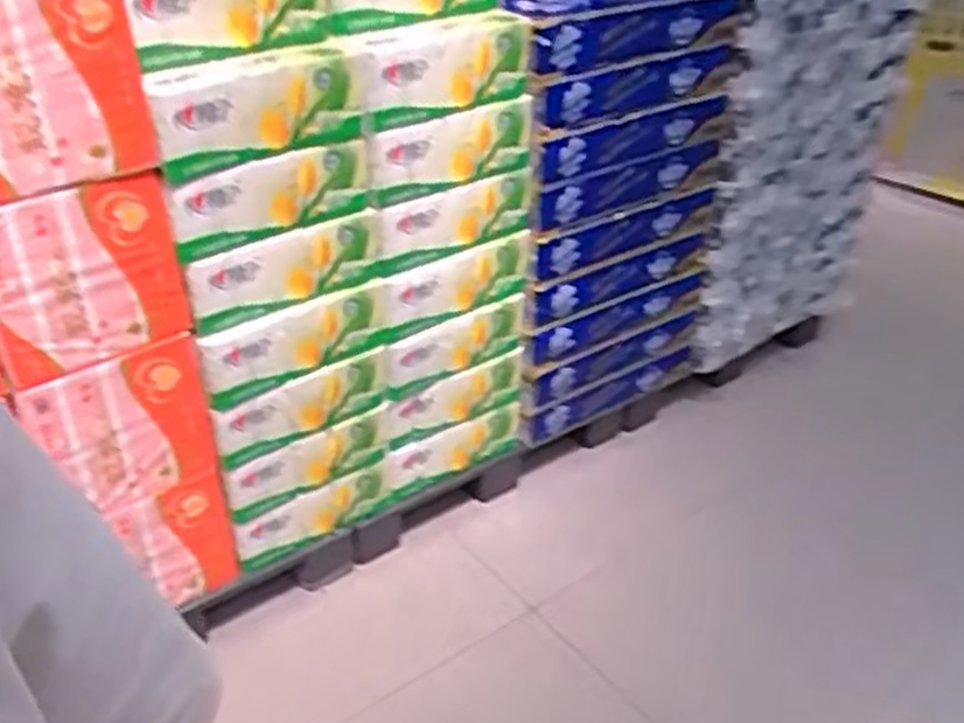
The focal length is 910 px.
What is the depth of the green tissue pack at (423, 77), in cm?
161.7
